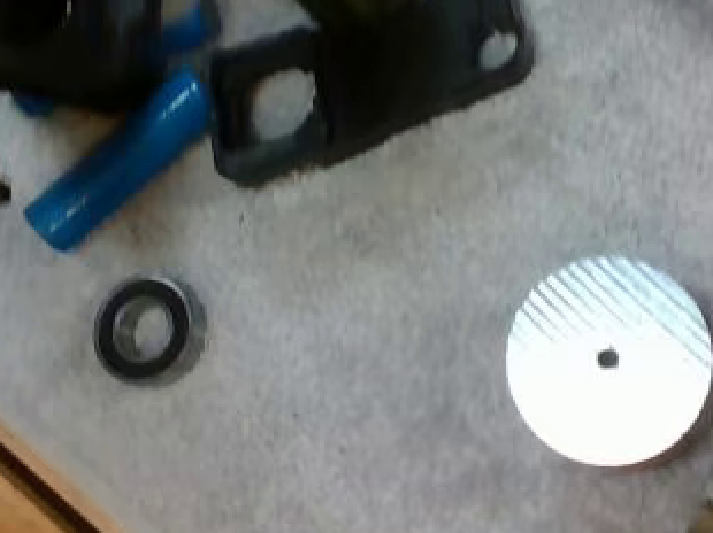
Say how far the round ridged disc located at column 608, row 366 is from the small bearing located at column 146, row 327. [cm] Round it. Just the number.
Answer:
14
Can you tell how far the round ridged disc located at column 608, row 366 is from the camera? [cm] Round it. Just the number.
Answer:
33
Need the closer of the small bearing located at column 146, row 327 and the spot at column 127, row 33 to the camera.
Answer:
spot at column 127, row 33
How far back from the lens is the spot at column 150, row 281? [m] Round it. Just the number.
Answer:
0.40
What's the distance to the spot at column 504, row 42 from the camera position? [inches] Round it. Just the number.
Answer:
15
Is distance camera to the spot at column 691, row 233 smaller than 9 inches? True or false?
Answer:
False
